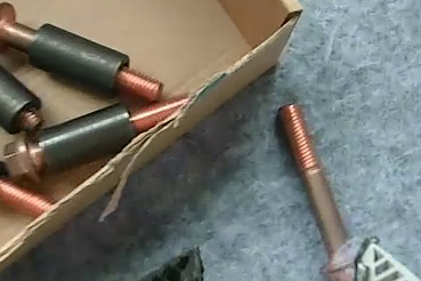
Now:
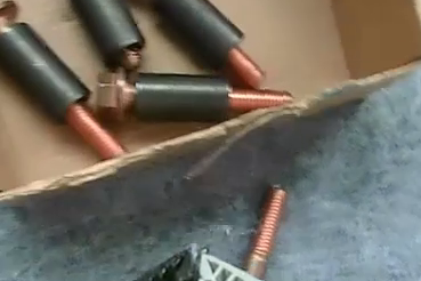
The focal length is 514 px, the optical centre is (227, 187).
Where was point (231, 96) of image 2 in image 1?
[132, 120]
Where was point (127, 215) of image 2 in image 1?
[83, 262]
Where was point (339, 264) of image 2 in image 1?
[304, 238]
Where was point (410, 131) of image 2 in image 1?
[333, 81]
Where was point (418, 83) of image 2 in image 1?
[324, 29]
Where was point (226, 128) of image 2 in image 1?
[111, 164]
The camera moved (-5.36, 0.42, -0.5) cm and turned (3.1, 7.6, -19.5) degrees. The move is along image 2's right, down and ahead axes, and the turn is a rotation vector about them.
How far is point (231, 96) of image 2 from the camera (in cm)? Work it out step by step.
In image 1: (132, 120)
Lens distortion: small
Corrected for the turn = (132, 120) rotated by (-3.1, -7.6, 19.5) degrees = (86, 106)
Parallax in x = 86 - 231 = -145 px
Pixels from centre = 86 - 227 = -141 px
Depth = (focal length * move right - pixels from centre * move ahead) / parallax = (514 * (-5.36) - (-141) * (-0.5)) / (-145) = (-2755.04 - 70.5) / (-145) = -2825.54 / (-145) = 19.5 cm
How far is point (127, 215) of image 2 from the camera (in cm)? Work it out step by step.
In image 1: (83, 262)
Lens distortion: small
Corrected for the turn = (83, 262) rotated by (-3.1, -7.6, 19.5) degrees = (-17, 227)
Parallax in x = -17 - 127 = -144 px
Pixels from centre = -17 - 227 = -244 px
Depth = (focal length * move right - pixels from centre * move ahead) / parallax = (514 * (-5.36) - (-244) * (-0.5)) / (-144) = (-2755.04 - 122) / (-144) = -2877.04 / (-144) = 20.0 cm
